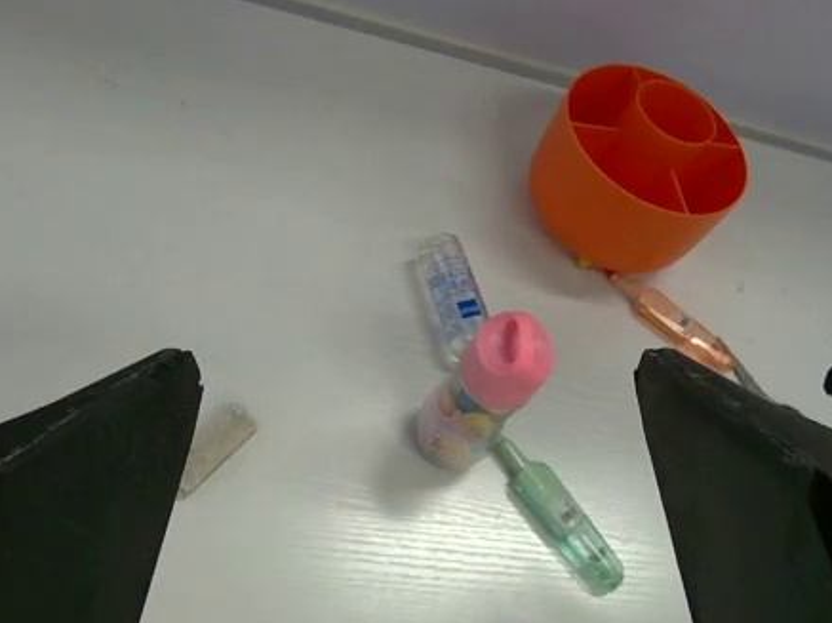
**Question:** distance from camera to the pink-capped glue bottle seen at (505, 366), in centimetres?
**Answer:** 35.3 centimetres

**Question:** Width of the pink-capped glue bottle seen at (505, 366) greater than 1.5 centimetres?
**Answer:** Yes

